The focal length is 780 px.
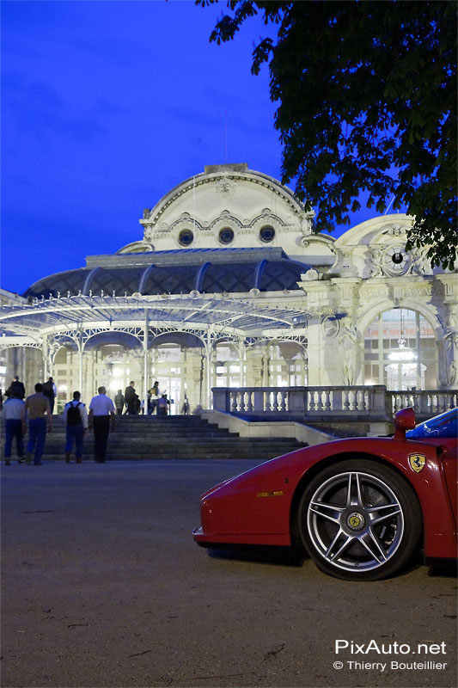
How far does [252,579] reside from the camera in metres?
4.89

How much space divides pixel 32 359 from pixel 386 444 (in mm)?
37925

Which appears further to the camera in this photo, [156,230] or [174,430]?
[156,230]

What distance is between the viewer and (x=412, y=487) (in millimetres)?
4754

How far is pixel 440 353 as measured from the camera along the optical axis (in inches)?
1226

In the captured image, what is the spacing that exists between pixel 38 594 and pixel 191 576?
980mm

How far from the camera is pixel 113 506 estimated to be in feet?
27.9

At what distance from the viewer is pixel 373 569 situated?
4.72m

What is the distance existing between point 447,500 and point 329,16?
7131mm

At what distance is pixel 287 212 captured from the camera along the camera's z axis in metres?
53.2

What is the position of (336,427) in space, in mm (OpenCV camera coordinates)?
(3012, 2349, 21734)

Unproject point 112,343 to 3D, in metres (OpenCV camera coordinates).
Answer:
(-5.76, -0.02, 38.22)

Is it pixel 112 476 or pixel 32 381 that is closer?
pixel 112 476

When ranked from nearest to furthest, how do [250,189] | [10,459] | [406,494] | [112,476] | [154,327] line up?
[406,494] → [112,476] → [10,459] → [154,327] → [250,189]

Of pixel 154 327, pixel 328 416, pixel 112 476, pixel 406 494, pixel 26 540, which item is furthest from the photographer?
pixel 154 327

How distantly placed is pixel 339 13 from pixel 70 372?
31625mm

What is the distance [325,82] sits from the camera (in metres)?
10.1

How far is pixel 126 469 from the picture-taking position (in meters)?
14.7

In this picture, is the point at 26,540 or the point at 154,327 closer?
the point at 26,540

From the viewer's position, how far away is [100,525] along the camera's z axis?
23.4 feet

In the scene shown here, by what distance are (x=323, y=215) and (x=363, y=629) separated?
26.0 feet

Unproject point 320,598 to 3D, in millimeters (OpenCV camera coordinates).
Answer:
(510, 1422, 4340)

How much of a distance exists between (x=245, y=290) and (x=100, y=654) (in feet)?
111
